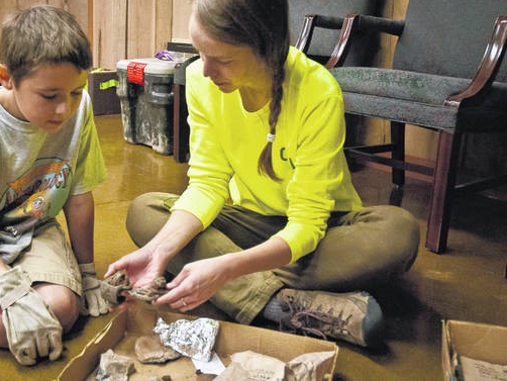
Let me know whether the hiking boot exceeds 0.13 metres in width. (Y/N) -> N
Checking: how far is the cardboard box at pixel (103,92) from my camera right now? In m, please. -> 4.19
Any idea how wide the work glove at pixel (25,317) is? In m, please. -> 0.11
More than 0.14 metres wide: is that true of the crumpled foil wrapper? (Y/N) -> N
